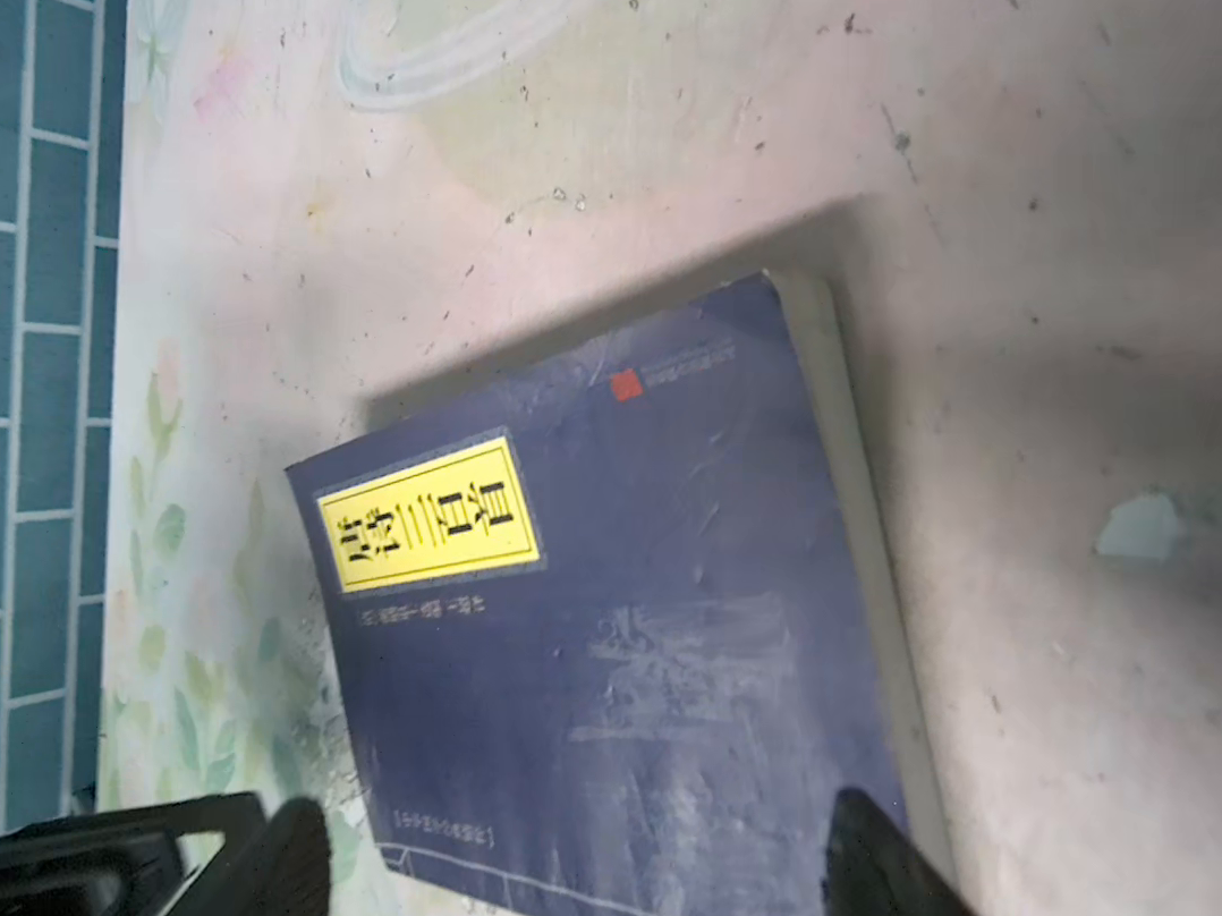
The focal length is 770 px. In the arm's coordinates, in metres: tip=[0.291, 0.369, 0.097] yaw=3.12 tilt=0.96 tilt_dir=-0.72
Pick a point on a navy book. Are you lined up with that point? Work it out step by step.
Navy book: at (599, 545)
Going straight down, the gripper lands at: (817, 712)
Offset right in the image ≈ -0.048 m
Offset up in the image ≈ 0.025 m
Image right, in the arm's axes = (cos(yaw), sin(yaw)) = (cos(3.12), sin(3.12)) = (-1.000, 0.022)
Image up, in the arm's axes = (-sin(yaw), cos(yaw)) = (-0.022, -1.000)
Move = offset right · image right + offset up · image up = -0.048 · (-1.000, 0.022) + 0.025 · (-0.022, -1.000) = (0.047, -0.026) m
Goal = tip + move = (0.291, 0.369) + (0.047, -0.026) = (0.338, 0.343) m
Distance to move = √(0.047² + (-0.026)²) = 0.054 m
Lined up (within 0.02 m)? 0.054 ≥ 0.02, so no
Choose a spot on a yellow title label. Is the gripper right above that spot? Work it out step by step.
Yellow title label: at (425, 522)
Going straight down, the gripper lands at: (817, 712)
Offset right in the image ≈ -0.108 m
Offset up in the image ≈ 0.027 m
Image right, in the arm's axes = (cos(yaw), sin(yaw)) = (cos(3.12), sin(3.12)) = (-1.000, 0.022)
Image up, in the arm's axes = (-sin(yaw), cos(yaw)) = (-0.022, -1.000)
Move = offset right · image right + offset up · image up = -0.108 · (-1.000, 0.022) + 0.027 · (-0.022, -1.000) = (0.107, -0.029) m
Goal = tip + move = (0.291, 0.369) + (0.107, -0.029) = (0.398, 0.340) m
Distance to move = √(0.107² + (-0.029)²) = 0.111 m
Lined up (within 0.02 m)? 0.111 ≥ 0.02, so no
